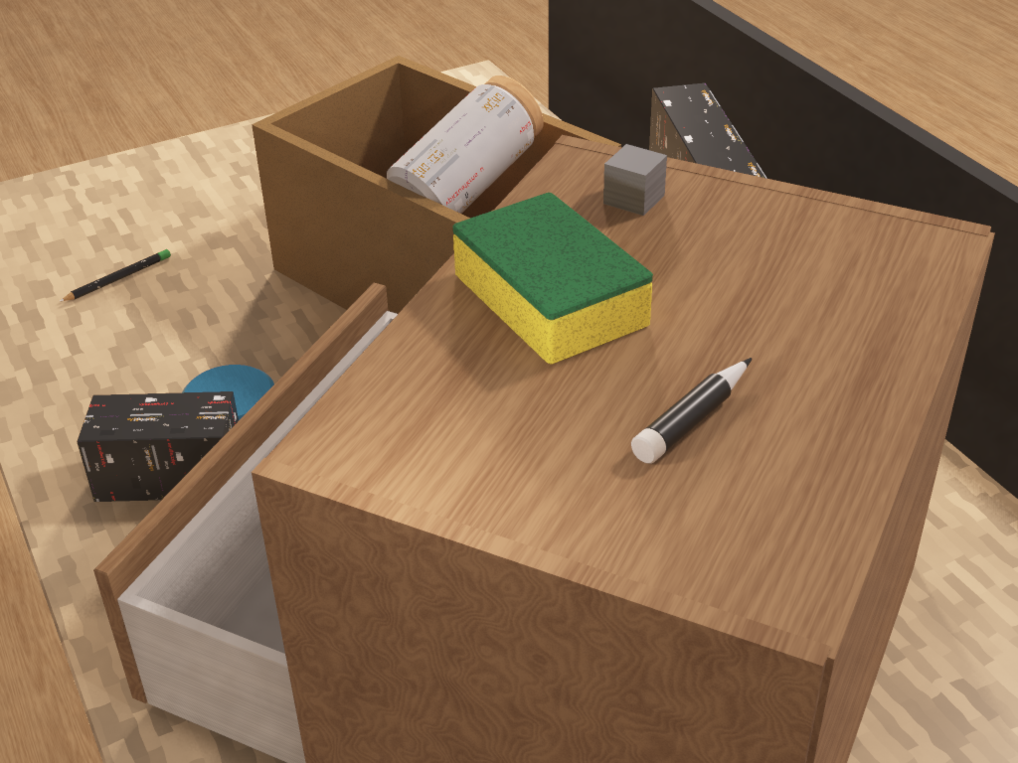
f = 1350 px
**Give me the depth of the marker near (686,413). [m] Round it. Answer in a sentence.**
The camera sees the marker near (686,413) at a depth of 0.72 m.

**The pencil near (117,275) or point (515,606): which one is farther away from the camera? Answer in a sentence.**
Depth comparison of the pencil near (117,275) and point (515,606): the farther is the pencil near (117,275).

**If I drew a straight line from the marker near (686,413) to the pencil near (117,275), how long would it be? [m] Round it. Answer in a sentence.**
Taking depth into account, the marker near (686,413) and the pencil near (117,275) are 0.86 m apart.

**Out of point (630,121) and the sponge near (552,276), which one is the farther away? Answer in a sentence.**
Given point (630,121) and the sponge near (552,276), the farther one from the lens is point (630,121).

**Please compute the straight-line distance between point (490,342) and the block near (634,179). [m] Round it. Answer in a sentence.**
The direct distance between point (490,342) and the block near (634,179) works out to 0.17 m.

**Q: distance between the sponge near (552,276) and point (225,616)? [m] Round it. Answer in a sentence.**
The distance of the sponge near (552,276) from point (225,616) is about 0.41 m.

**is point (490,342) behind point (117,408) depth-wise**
no

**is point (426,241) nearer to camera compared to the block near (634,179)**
no

